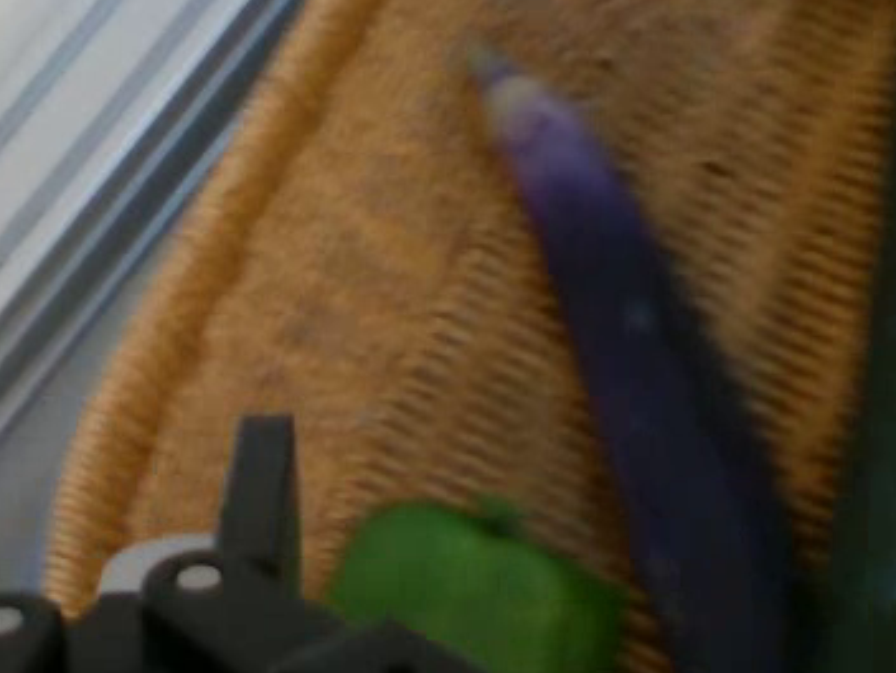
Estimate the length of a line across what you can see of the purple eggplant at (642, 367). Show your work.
True span ≈ 3.2 cm
Endpoints: (585, 387), (708, 346)
Span in pixels = sqrt((708 - 585)^2 + (387 - 346)^2) = 130 px
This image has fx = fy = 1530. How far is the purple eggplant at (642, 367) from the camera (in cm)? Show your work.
Depth = focal length * true span / span in pixels = 1530 * 3.2 / 130 = 37.7 cm
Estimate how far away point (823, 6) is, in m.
0.422
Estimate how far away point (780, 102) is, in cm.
41.9
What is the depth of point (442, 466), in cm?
41.5
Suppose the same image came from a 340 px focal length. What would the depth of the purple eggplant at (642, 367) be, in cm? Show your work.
Depth = focal length * true span / span in pixels = 340 * 3.2 / 130 = 8.4 cm
